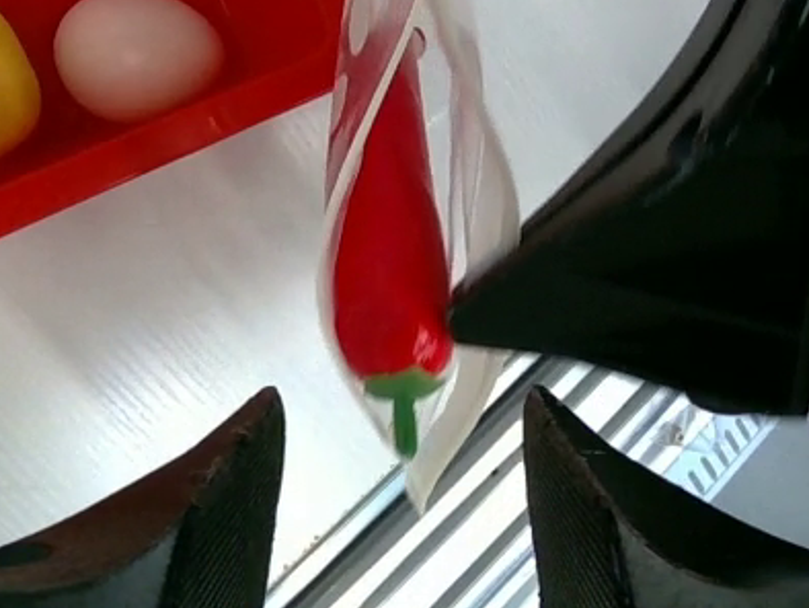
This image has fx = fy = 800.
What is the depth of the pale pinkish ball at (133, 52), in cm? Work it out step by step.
Real size ~ 5.5 cm
Endpoints: (59, 77), (209, 27)
Apparent size = sqrt((209 - 59)**2 + (77 - 27)**2) = 158 px
Depth = focal length * real size / apparent size = 800 * 5.5 / 158 = 27.8 cm
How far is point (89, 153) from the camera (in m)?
0.243
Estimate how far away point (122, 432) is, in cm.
32.4
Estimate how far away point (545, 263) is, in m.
0.178
